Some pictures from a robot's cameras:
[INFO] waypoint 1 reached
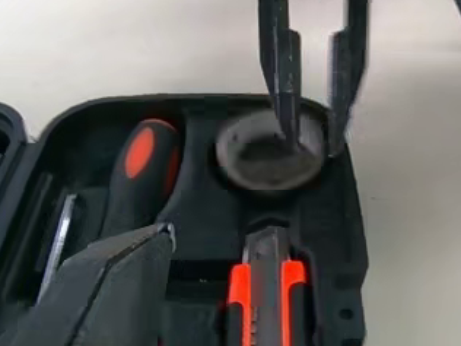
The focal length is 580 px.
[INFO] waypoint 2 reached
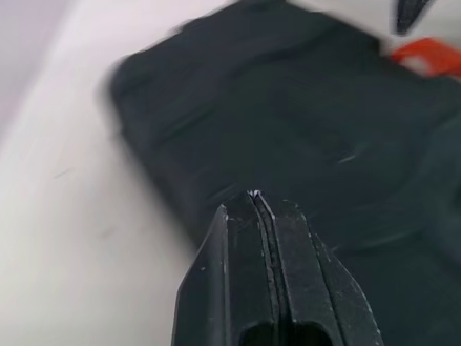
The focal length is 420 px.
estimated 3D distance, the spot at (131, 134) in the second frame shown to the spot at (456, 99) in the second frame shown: 16.1 cm
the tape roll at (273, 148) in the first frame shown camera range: 26.6 cm
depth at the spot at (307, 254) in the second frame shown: 6.9 cm
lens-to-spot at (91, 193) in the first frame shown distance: 26.7 cm
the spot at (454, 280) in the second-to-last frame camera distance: 22.7 cm
